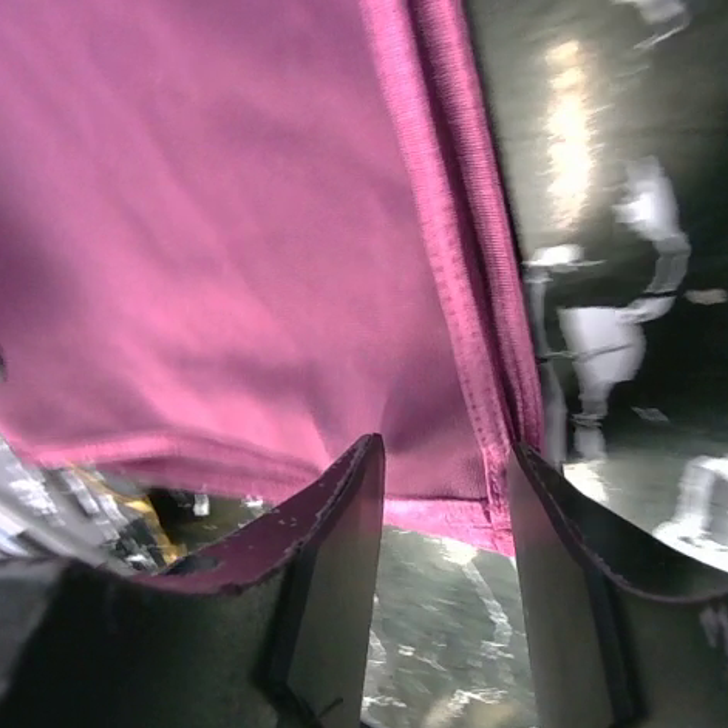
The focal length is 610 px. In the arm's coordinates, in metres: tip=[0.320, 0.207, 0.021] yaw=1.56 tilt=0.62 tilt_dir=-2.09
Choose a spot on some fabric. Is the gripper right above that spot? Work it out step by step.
Fabric: pixel (217, 278)
Going straight down, the gripper lands at: (457, 439)
Gap right in the picture ≈ -0.082 m
Gap up in the picture ≈ 0.025 m
Picture right, in the arm's axes = (cos(yaw), sin(yaw)) = (cos(1.56), sin(1.56)) = (0.011, 1.000)
Picture up, in the arm's axes = (-sin(yaw), cos(yaw)) = (-1.000, 0.011)
Move = gap right × picture right + gap up × picture up = -0.082 × (0.011, 1.000) + 0.025 × (-1.000, 0.011) = (-0.026, -0.082) m
New position = tip + move = (0.320, 0.207) + (-0.026, -0.082) = (0.294, 0.125) m
Length of the move = √((-0.026)² + (-0.082)²) = 0.086 m
Lined up (within 0.02 m)? 0.086 ≥ 0.02, so no
